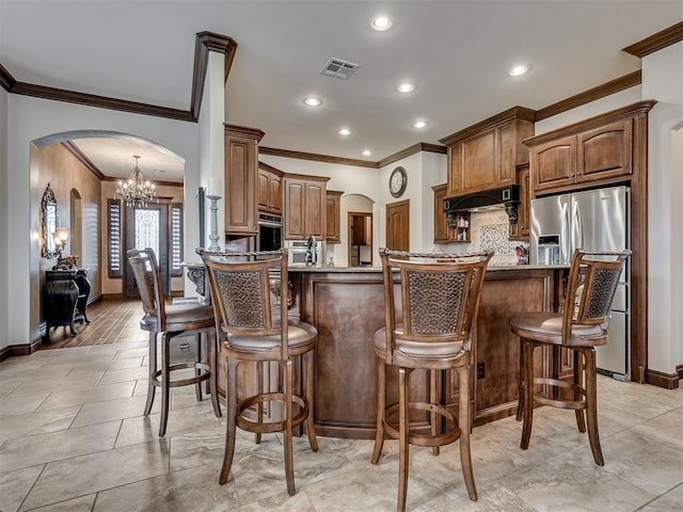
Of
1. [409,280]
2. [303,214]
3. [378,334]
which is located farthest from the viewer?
[303,214]

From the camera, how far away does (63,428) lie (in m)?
2.31

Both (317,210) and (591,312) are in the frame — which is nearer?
(591,312)

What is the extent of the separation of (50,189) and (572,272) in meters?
6.26

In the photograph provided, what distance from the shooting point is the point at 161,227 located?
9.27m

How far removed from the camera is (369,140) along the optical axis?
605cm

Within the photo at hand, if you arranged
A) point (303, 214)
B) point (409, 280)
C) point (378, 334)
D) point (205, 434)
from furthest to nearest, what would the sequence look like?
point (303, 214) > point (205, 434) > point (378, 334) > point (409, 280)

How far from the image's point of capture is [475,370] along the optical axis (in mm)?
2314

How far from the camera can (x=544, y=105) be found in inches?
182

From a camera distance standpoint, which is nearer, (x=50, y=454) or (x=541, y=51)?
(x=50, y=454)

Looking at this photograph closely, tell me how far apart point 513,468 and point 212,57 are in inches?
148

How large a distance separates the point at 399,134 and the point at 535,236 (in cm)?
276

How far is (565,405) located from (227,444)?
1.80 metres

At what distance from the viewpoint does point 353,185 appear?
7.31 meters

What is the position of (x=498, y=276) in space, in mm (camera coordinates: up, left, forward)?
(-138, -1040, 2373)

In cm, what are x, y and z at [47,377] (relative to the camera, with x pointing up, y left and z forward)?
(-110, 267, 326)

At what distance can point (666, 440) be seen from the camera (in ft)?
7.11

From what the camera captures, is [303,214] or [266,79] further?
[303,214]

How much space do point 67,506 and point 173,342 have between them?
1773mm

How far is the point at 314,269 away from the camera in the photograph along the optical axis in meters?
2.11

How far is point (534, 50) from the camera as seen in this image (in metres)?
3.37

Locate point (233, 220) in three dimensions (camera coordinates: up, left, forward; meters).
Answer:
(0.35, 1.06, 3.51)

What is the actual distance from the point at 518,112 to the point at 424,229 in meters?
2.29
